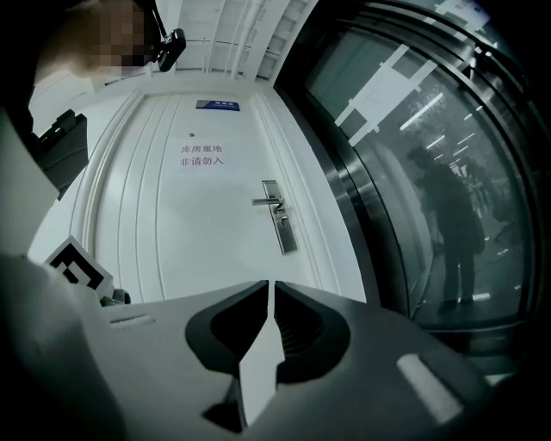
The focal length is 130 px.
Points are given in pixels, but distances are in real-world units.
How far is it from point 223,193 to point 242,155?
232 mm

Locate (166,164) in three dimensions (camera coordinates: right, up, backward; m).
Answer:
(-0.448, 0.216, -0.425)

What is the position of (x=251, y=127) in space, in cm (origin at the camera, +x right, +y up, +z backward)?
(-14.0, 54.5, -68.9)

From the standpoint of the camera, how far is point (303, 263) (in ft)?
1.681

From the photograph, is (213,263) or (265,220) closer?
(213,263)

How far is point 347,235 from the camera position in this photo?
24.01 inches

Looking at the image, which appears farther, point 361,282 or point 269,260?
point 361,282

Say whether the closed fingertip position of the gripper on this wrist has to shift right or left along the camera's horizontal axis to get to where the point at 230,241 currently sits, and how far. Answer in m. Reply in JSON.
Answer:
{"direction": "left", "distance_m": 0.151}

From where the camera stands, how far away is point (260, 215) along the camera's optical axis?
519 millimetres

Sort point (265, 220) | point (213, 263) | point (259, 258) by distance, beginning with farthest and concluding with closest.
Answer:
point (265, 220) → point (259, 258) → point (213, 263)

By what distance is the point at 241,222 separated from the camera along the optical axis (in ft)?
1.574

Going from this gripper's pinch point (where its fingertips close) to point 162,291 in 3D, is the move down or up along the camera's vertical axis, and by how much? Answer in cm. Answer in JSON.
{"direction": "down", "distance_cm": 17.6}

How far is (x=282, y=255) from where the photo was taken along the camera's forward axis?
1.625 ft

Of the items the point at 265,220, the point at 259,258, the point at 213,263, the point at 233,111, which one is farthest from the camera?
the point at 233,111

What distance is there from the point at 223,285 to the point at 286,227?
318 mm

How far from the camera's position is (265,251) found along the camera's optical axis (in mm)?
476

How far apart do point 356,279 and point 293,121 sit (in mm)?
1086

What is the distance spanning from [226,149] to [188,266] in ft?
1.735

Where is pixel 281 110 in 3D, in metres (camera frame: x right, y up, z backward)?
(0.054, 0.825, -0.841)

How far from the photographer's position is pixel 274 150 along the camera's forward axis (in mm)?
637

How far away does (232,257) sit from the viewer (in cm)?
42.4

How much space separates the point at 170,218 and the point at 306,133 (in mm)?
936

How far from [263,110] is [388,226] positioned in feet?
3.369

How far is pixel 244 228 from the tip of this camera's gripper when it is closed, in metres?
0.385

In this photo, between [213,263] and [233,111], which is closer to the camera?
[213,263]

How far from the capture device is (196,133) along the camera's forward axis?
0.531m

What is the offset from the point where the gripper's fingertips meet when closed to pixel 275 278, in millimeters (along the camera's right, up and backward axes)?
(7, -173, -345)
